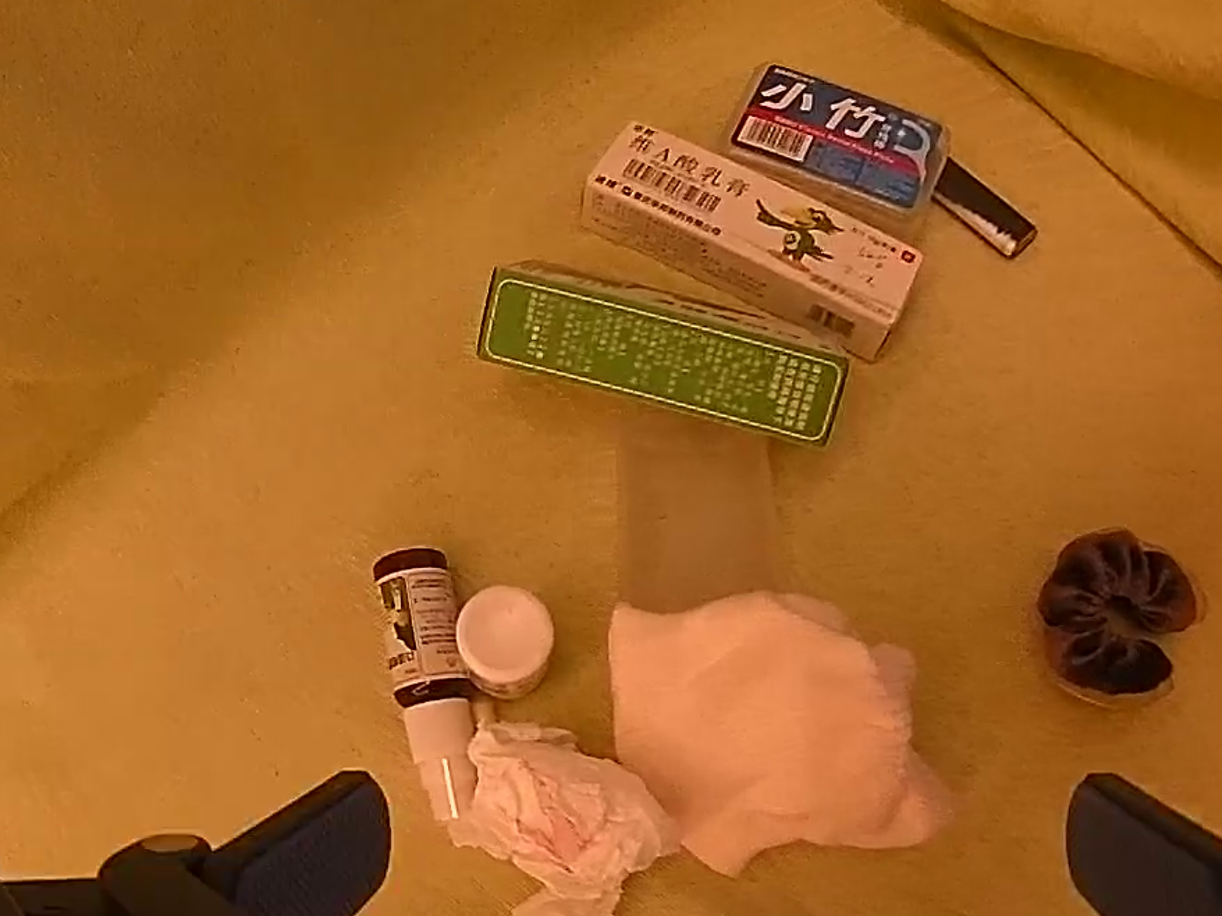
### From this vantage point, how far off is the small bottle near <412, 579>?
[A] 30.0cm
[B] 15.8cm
[A]

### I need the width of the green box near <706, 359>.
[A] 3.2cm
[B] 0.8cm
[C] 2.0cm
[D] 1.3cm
[A]

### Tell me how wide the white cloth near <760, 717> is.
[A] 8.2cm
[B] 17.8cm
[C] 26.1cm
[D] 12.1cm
[A]

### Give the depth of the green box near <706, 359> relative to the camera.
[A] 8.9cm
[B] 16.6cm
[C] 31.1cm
[C]

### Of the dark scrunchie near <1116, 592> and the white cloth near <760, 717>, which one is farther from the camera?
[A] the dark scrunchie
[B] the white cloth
[A]

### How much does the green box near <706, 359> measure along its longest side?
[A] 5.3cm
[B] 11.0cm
[B]

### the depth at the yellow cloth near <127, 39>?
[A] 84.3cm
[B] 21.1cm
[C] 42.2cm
[B]

